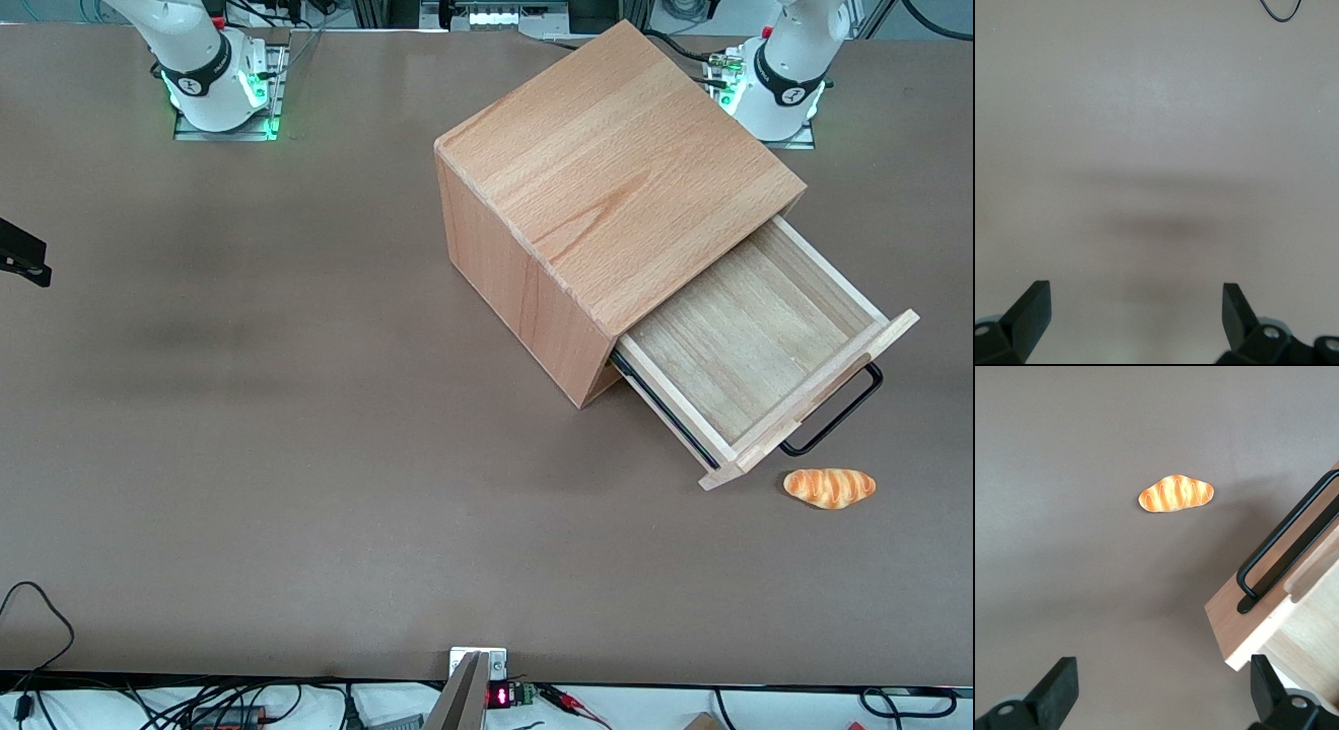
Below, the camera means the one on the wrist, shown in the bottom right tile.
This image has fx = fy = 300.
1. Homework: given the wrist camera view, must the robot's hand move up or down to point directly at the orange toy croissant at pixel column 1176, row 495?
up
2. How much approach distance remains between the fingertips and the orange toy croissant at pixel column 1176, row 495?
39.2 cm
